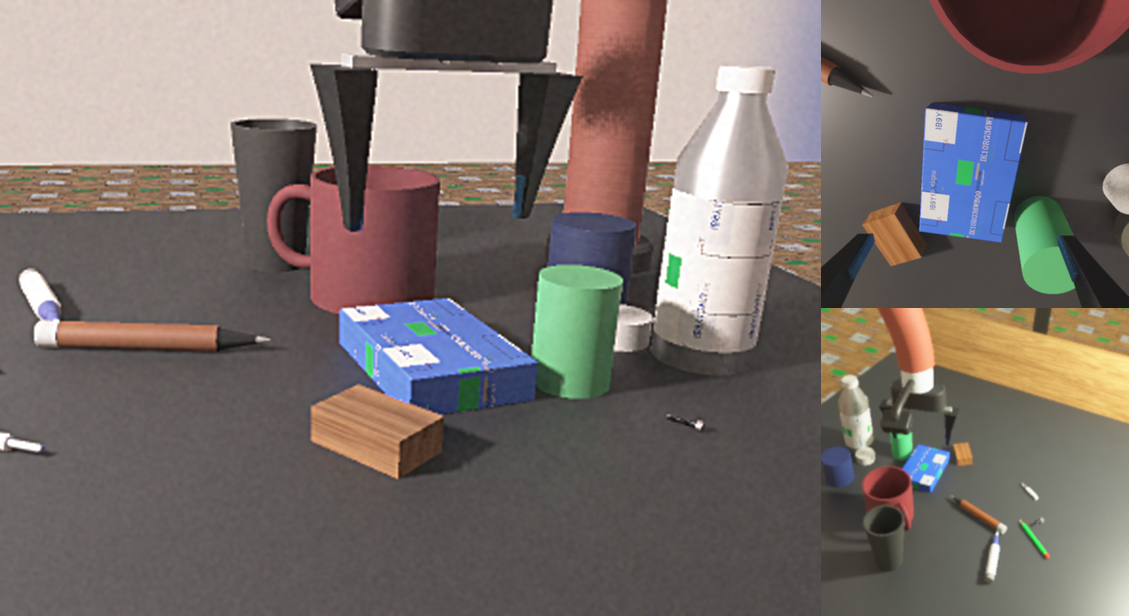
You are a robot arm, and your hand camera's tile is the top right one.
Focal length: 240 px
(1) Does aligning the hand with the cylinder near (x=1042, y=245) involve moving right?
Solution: Yes
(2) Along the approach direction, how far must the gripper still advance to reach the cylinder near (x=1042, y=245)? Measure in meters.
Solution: 0.026 m
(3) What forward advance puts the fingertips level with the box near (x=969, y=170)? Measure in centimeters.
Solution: 6.4 cm
